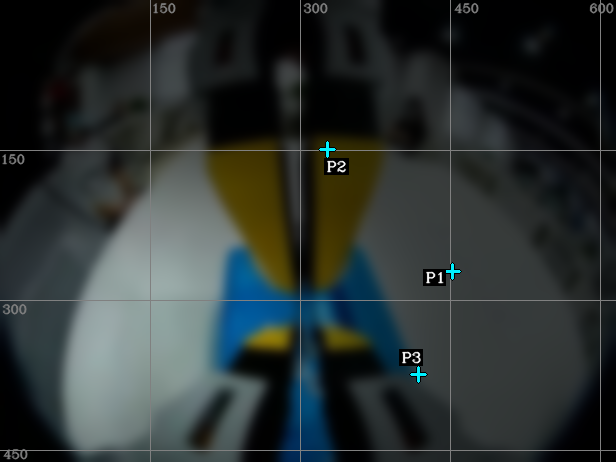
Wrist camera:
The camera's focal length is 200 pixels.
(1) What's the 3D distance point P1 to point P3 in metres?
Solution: Approx. 0.182 meters.
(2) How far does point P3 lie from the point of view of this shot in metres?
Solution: Approx. 0.141 meters.
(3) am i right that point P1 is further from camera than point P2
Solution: Yes.
